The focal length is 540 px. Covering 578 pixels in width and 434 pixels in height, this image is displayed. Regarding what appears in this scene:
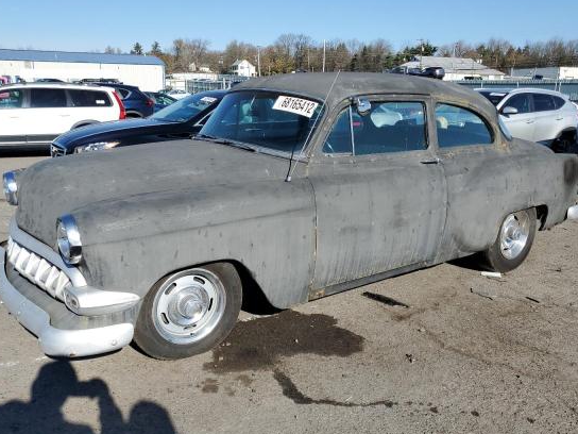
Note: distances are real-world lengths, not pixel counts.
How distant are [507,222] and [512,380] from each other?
6.94 ft

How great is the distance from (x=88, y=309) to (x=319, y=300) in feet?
7.23

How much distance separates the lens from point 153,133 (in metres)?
7.69

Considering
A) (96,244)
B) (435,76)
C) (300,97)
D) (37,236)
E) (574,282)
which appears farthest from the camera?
(435,76)

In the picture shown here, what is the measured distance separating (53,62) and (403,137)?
51.1 meters

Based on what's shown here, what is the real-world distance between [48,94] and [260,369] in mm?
11029

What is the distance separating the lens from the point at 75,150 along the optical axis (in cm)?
736

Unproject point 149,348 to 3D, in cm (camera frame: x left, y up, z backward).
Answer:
(87, -82, -330)

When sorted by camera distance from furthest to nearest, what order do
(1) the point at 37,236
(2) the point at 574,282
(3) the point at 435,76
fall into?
(3) the point at 435,76 → (2) the point at 574,282 → (1) the point at 37,236

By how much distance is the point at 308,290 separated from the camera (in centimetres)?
374

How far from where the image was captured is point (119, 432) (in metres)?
2.78

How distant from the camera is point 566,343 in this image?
4.00m

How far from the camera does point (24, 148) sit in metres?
12.2

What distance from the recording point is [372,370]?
351cm

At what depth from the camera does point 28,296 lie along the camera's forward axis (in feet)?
10.7

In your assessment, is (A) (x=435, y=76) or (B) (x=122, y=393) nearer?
(B) (x=122, y=393)

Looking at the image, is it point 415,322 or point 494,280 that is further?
point 494,280

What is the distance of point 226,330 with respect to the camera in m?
3.57

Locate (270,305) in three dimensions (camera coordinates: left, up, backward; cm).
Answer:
(13, -61, -368)

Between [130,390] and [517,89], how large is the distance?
10.6 meters

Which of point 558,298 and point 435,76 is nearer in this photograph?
point 558,298

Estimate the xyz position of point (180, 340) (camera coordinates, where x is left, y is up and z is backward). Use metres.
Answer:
(0.70, -0.80, -3.42)

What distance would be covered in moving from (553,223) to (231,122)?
348 centimetres
